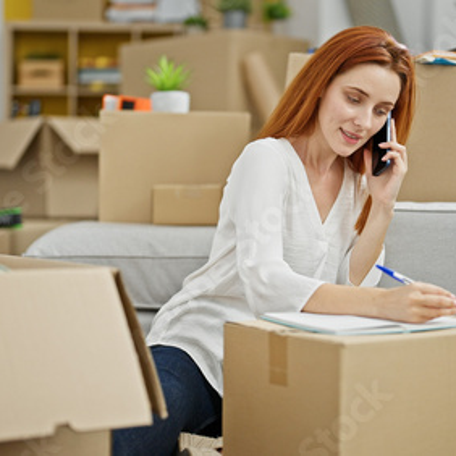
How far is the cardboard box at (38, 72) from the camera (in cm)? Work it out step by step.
Opposite edges: (17, 73), (63, 74)
Physical size ≈ 28.2 cm
Apparent size = √((63 − 17)² + (74 − 73)²) = 46 px
Focal length ≈ 830 px
Depth = focal length × physical size / apparent size = 830 × 28.2 / 46 = 508.8 cm
